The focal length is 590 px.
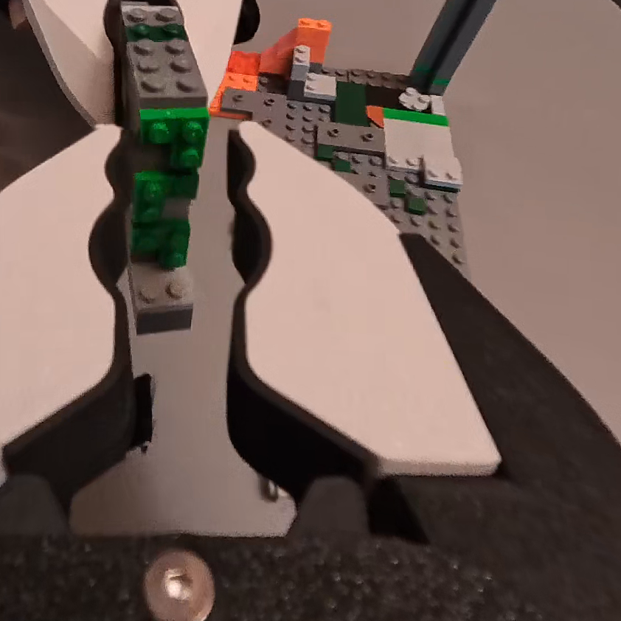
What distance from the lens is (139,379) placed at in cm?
21.2

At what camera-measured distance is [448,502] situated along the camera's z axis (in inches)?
2.75

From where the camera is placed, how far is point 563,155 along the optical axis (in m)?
0.314

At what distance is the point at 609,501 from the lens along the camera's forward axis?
73 mm

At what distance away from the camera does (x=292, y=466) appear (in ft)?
0.257

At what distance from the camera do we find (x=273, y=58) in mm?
296

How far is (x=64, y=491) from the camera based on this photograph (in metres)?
0.076

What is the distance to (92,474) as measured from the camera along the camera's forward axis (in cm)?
7.8

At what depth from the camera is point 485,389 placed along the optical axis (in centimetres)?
8.0
